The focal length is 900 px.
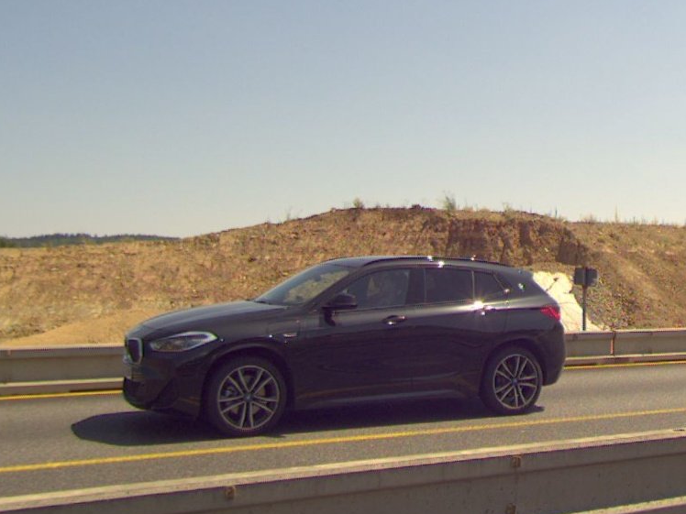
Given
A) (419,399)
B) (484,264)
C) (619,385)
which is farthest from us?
(484,264)

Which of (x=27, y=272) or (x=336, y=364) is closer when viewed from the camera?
(x=336, y=364)

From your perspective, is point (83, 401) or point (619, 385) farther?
point (619, 385)

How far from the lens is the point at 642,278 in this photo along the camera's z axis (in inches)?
1788

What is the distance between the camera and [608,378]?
1074 cm

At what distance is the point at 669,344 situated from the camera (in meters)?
13.9

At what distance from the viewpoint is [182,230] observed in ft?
179

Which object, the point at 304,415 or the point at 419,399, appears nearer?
the point at 304,415

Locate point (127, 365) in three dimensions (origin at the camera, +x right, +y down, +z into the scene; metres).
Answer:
(-2.41, 1.20, 11.01)

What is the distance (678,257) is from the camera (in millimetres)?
48785

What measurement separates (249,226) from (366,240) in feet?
23.3

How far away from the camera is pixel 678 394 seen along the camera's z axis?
31.3ft

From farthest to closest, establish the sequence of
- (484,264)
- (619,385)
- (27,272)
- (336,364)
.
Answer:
(27,272) > (484,264) > (619,385) > (336,364)

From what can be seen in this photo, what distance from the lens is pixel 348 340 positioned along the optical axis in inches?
331

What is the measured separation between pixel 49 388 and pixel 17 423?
2202 mm

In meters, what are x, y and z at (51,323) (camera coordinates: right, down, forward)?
(-12.92, 2.91, 44.05)

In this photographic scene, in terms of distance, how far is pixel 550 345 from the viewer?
913 centimetres

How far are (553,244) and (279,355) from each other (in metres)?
42.7

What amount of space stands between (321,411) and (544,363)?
7.66 ft

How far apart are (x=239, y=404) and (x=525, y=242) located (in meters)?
41.2

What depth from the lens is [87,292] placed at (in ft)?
163

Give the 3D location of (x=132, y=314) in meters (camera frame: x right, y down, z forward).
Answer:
(-9.33, 2.51, 43.52)

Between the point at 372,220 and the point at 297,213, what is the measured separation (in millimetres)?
4712
